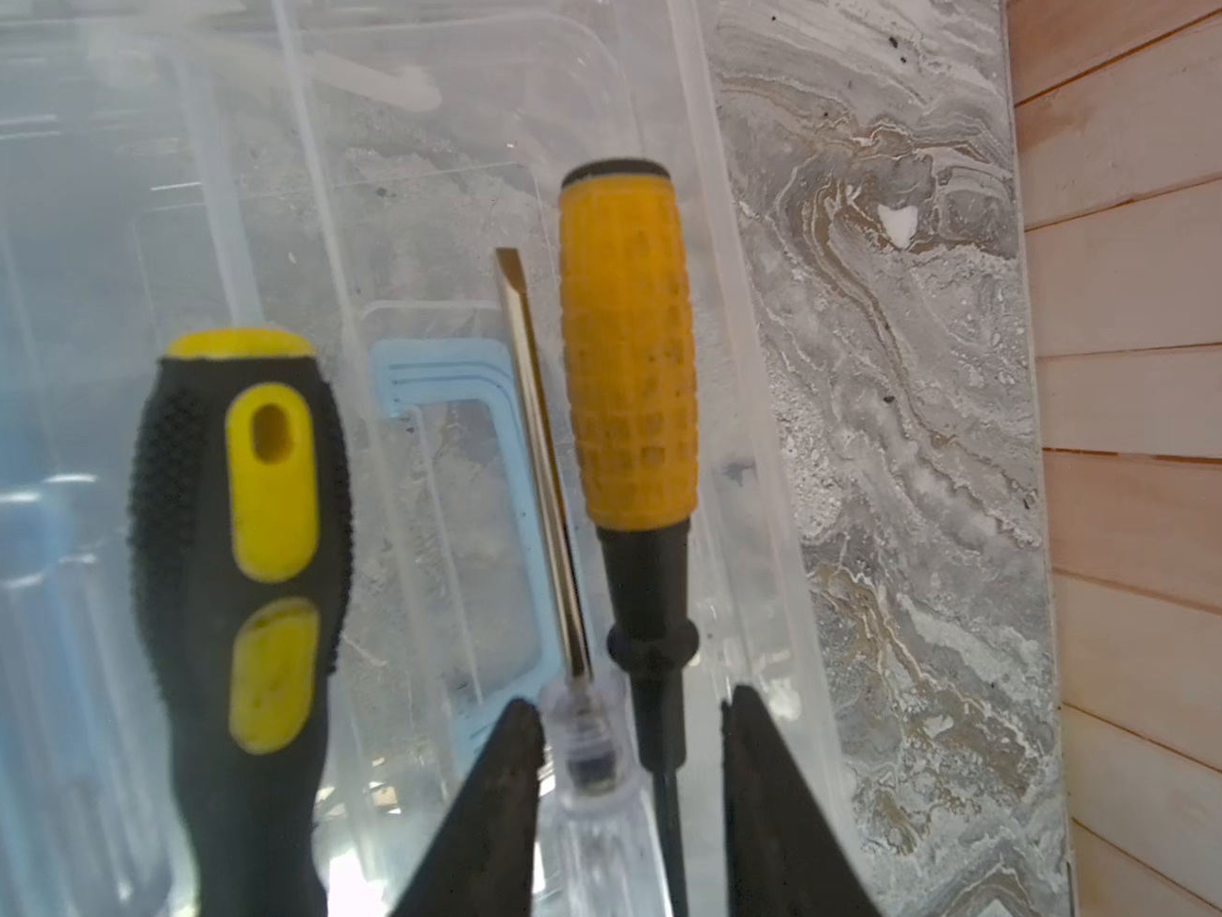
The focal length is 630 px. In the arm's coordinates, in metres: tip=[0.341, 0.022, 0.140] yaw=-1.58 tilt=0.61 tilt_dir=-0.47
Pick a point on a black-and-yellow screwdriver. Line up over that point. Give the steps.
Black-and-yellow screwdriver: pixel (236, 549)
Spot straight below the gripper: (595, 709)
Gap right in the image ≈ -0.049 m
Gap up in the image ≈ 0.029 m
Image right, in the arm's axes = (cos(yaw), sin(yaw)) = (cos(-1.58), sin(-1.58)) = (-0.009, -1.000)
Image up, in the arm's axes = (-sin(yaw), cos(yaw)) = (1.000, -0.009)
Move = gap right × image right + gap up × image up = -0.049 × (-0.009, -1.000) + 0.029 × (1.000, -0.009) = (0.029, 0.049) m
Goal = tip + move = (0.341, 0.022) + (0.029, 0.049) = (0.370, 0.071) m
Length of the move = √(0.029² + 0.049²) = 0.057 m
Lined up to begin with (within 0.02 m)? 0.057 ≥ 0.02, so no
